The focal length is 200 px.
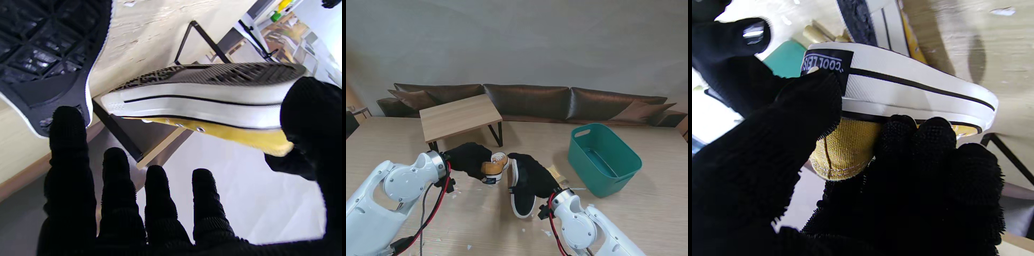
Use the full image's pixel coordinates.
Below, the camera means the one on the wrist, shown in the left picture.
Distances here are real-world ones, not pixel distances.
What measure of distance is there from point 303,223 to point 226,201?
1.116 ft

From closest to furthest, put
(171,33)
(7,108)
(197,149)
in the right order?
(7,108) → (171,33) → (197,149)

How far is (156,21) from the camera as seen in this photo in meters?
0.315

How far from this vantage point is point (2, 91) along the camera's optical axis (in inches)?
4.68

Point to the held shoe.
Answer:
(201, 96)

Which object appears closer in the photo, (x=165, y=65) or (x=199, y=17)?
(x=199, y=17)

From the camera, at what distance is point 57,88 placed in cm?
14.4

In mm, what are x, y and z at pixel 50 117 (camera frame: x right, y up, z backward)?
(-113, 10, -175)

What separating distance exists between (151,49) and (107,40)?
0.528 feet

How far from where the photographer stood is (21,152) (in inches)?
12.86

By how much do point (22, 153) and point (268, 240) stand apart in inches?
28.43

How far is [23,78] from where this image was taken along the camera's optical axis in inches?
4.69

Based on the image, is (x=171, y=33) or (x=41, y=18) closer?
(x=41, y=18)

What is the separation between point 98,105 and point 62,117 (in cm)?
30.9

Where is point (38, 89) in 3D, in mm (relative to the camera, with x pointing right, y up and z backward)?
(-97, 28, -135)

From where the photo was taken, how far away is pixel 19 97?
0.131 meters

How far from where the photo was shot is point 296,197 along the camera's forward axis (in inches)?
30.79

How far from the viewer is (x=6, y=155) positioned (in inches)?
11.66
